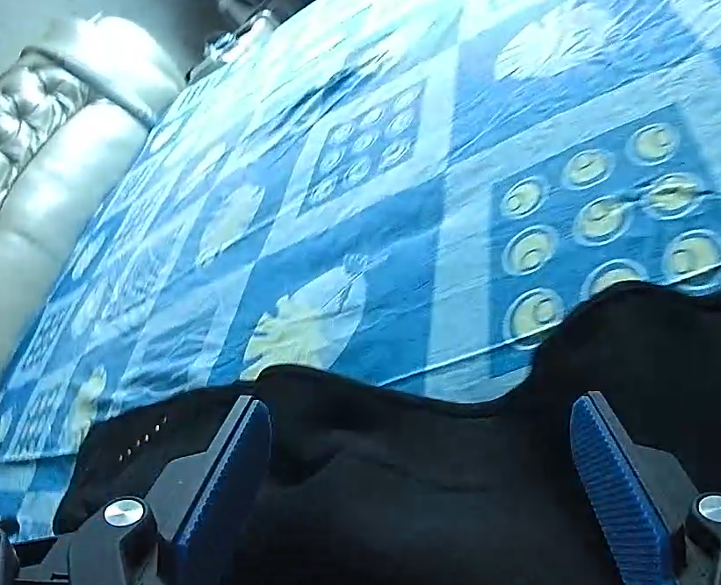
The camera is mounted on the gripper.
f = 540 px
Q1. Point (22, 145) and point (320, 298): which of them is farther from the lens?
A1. point (22, 145)

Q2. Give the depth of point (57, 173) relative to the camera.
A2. about 1250 mm

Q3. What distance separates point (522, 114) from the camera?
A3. about 362 mm

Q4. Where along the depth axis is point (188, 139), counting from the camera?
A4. about 1126 mm

